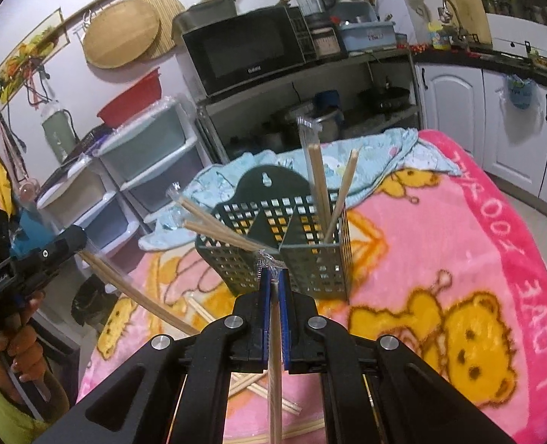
Compared with the surface at 447,303, is the surface at 225,269 closer to the camera? Yes or no?
No.

Let me check the distance from the surface at 291,112 to the surface at 133,338.
95.7 centimeters.

What's the 3D distance the surface at 109,212 to the surface at 413,278?
94.8 centimeters.

Say the depth of the surface at 133,338.
32.7 centimeters.

Please report the distance between the lens and the surface at 291,112.
91.6 centimeters.

What's the depth of the surface at 413,278 in this frame?
25.1 centimeters.

